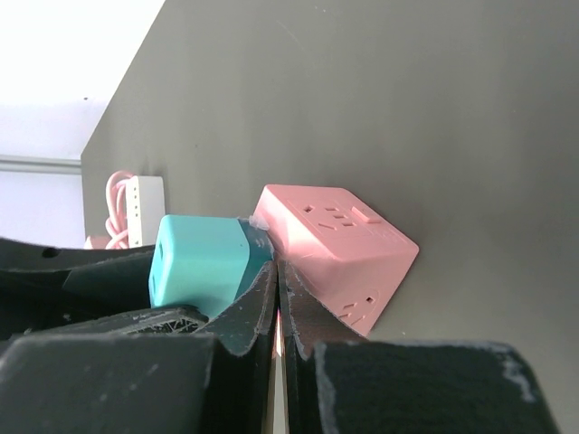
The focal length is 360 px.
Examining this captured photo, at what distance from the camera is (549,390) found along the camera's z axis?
131mm

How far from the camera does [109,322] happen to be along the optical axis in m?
0.14

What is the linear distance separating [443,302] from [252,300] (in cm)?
10.4

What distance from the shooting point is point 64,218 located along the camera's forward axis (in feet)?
2.80

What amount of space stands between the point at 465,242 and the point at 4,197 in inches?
37.73

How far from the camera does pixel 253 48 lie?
27.6cm

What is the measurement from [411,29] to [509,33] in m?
0.05

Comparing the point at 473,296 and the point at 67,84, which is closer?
the point at 473,296

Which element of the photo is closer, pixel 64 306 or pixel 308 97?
pixel 64 306

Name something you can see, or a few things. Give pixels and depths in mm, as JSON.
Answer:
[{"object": "socket", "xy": [344, 244], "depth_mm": 147}, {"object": "plug", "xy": [194, 261], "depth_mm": 136}]

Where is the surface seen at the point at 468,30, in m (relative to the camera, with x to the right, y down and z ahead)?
(0.077, -0.082, 0.151)

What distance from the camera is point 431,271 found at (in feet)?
0.55

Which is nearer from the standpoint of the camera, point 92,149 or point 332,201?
point 332,201

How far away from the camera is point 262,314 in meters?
0.09

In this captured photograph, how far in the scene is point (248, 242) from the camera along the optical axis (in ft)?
0.48

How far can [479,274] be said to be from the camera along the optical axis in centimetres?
15.0

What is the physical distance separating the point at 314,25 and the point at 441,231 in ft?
0.50

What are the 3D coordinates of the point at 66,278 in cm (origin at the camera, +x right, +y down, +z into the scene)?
(-10.9, 2.9, 17.2)
